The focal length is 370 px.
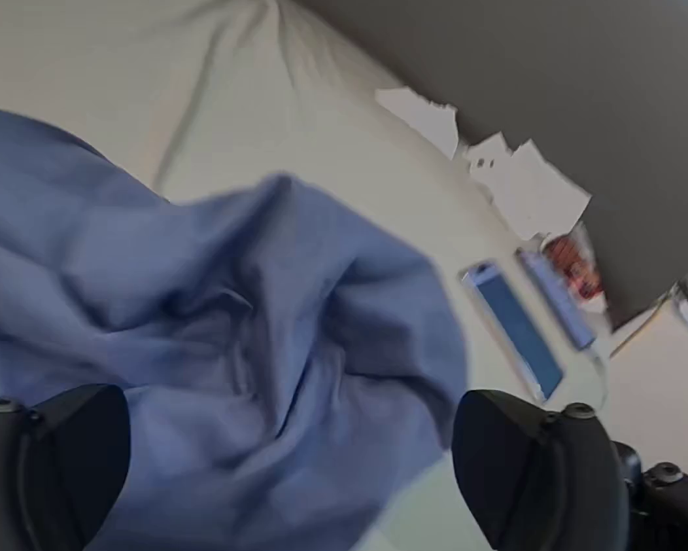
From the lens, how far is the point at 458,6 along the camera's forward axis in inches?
22.04

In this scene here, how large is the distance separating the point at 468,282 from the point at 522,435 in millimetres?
288

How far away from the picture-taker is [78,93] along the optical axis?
0.213 meters

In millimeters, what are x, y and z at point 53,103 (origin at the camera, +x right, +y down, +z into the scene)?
(-211, -120, 194)

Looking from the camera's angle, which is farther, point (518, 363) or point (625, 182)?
point (625, 182)

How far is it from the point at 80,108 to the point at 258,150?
0.151 meters

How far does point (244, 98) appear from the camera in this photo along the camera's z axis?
0.334m

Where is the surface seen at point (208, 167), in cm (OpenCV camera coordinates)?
(-9.9, -7.8, 25.1)

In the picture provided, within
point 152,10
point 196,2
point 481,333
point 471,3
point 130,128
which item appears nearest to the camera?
point 130,128

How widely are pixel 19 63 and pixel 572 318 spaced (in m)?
0.670

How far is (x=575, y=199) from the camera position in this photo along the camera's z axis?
543 millimetres

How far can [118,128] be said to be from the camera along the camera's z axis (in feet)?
0.721

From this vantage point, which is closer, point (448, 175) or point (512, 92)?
point (448, 175)

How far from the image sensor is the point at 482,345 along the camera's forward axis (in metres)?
0.312

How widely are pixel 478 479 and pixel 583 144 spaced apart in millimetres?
617

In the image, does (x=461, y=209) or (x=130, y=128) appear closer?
(x=130, y=128)

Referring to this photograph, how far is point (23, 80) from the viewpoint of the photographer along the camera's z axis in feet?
0.609

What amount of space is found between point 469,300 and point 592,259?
14.94 inches

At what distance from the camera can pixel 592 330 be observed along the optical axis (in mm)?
459

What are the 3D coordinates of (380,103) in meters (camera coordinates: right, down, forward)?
(0.063, -0.268, 0.545)

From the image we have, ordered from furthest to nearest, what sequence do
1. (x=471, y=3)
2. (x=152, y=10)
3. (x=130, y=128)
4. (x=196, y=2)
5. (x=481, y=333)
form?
(x=471, y=3), (x=196, y=2), (x=152, y=10), (x=481, y=333), (x=130, y=128)

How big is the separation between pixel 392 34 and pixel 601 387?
29.03 inches

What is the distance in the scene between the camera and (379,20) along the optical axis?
2.215 feet
